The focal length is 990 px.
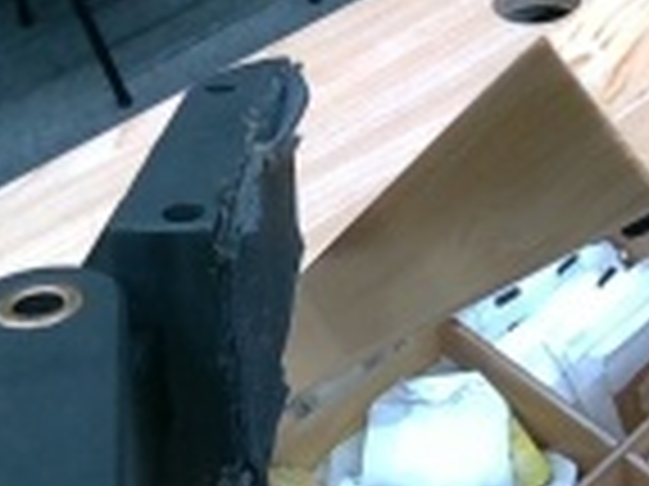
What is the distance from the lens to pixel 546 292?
29.4 centimetres

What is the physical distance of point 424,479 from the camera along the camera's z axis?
0.256 metres

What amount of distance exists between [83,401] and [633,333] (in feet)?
0.762

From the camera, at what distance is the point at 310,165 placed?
464 mm

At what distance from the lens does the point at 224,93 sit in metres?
0.102

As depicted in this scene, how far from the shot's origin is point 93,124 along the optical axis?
176.2cm

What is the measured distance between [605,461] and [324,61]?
33.4 centimetres

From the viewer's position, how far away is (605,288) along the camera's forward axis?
291mm

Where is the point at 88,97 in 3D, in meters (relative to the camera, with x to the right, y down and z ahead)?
(-0.424, -0.268, 1.831)

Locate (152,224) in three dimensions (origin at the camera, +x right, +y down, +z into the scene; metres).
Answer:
(-0.013, -0.002, 0.080)

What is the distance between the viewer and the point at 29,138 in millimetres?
1765

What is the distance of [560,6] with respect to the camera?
1.732 ft

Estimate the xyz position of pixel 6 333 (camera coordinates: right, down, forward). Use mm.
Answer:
(-22, 6, 72)

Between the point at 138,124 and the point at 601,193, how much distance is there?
1.514 ft

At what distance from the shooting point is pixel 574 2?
0.528 metres
